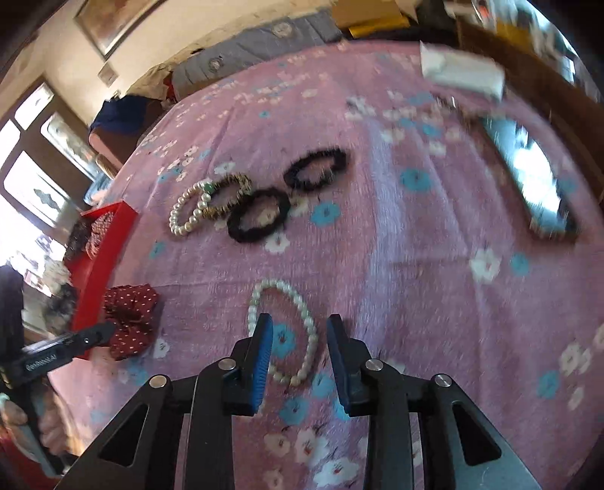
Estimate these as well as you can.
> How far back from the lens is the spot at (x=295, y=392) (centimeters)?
Around 12.4 cm
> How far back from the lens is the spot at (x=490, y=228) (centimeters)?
Around 12.4 cm
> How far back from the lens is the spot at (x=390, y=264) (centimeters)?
Around 14.0 cm
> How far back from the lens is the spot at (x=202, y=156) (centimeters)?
Around 28.6 cm
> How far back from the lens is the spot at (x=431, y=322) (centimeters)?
Around 11.7 cm
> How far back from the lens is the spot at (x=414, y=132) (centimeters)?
Around 18.4 cm
